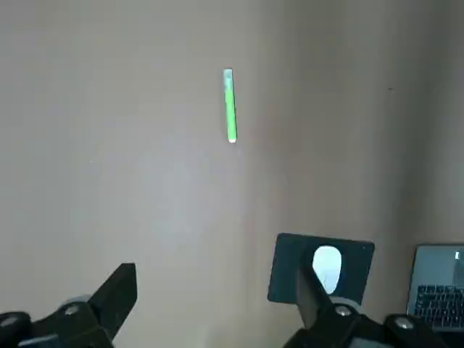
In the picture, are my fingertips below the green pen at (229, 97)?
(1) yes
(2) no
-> (1) yes
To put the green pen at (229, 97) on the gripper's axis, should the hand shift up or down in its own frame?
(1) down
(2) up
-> (2) up
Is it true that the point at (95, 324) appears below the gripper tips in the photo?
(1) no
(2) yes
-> (2) yes
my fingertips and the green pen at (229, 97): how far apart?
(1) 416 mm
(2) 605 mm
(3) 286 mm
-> (1) 416 mm
